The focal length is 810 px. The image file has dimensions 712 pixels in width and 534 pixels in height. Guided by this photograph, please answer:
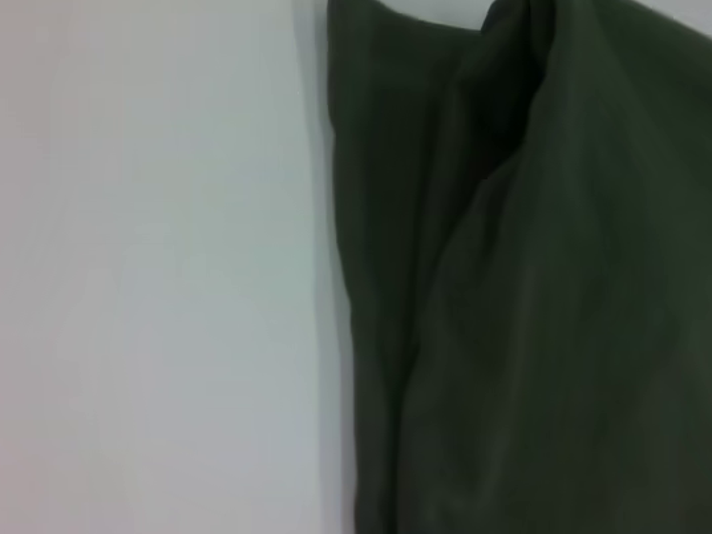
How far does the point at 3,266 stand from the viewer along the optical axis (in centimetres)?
21.7

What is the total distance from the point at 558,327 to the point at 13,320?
166mm

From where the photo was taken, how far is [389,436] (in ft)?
0.774

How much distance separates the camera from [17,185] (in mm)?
229

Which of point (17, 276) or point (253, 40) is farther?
point (253, 40)

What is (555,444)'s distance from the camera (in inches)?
9.71

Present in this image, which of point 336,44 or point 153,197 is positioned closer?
point 153,197

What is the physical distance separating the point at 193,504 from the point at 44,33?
6.06 inches

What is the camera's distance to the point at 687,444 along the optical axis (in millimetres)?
265

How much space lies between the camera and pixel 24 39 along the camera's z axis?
25.1cm

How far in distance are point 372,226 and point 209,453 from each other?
0.092 metres

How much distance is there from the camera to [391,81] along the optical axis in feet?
0.975

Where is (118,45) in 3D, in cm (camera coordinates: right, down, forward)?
(-7.8, -7.3, 26.3)

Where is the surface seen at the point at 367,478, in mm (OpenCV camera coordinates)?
(3, 59, 228)

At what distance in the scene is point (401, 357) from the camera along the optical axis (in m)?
0.248

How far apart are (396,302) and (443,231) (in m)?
0.033
